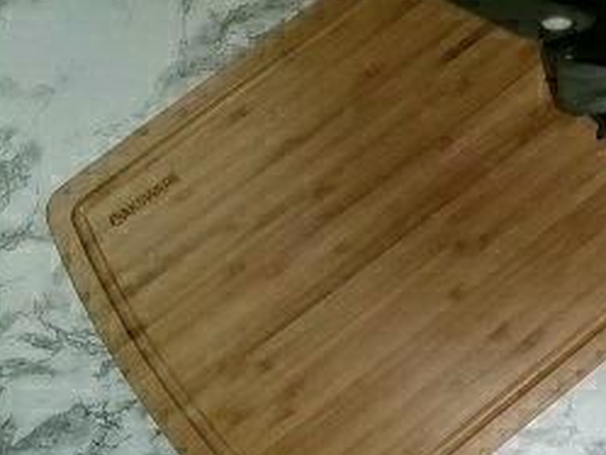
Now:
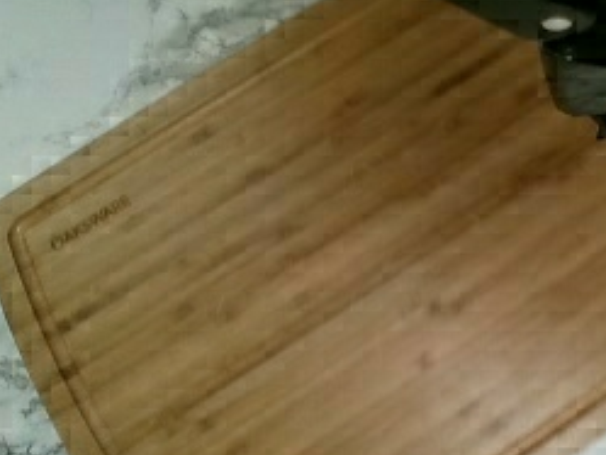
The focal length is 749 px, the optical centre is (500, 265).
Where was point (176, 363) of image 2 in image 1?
[233, 315]
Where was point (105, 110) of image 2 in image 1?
[148, 102]
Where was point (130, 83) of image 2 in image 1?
[169, 77]
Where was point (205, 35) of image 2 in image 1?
[234, 29]
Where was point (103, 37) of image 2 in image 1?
[142, 39]
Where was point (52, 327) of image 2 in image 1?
[117, 293]
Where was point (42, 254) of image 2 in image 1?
[103, 230]
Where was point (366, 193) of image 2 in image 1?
[390, 150]
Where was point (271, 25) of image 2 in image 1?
[292, 15]
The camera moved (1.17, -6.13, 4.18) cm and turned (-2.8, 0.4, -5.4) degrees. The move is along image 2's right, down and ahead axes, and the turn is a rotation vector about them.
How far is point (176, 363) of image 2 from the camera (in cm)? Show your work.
Match in image 1: (233, 315)
Lens distortion: small
Without the rotation = (233, 315) rotated by (2.8, -0.4, 5.4) degrees = (226, 253)
Shift in y = 253 - 363 = -110 px
Pixels from centre = 253 - 265 = -12 px
Depth = (focal length * move down - pixels from centre * move ahead) / shift = (749 * (-6.13) - (-12) * 4.18) / (-110) = (-4591.37 - (-50.16)) / (-110) = -4541.21 / (-110) = 41.3 cm
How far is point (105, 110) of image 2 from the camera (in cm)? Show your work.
Match in image 1: (148, 102)
Lens distortion: small
Without the rotation = (148, 102) rotated by (2.8, -0.4, 5.4) degrees = (156, 29)
Shift in y = 29 - 110 = -81 px
Pixels from centre = 29 - 265 = -236 px
Depth = (focal length * move down - pixels from centre * move ahead) / shift = (749 * (-6.13) - (-236) * 4.18) / (-81) = (-4591.37 - (-986.48)) / (-81) = -3604.89 / (-81) = 44.5 cm
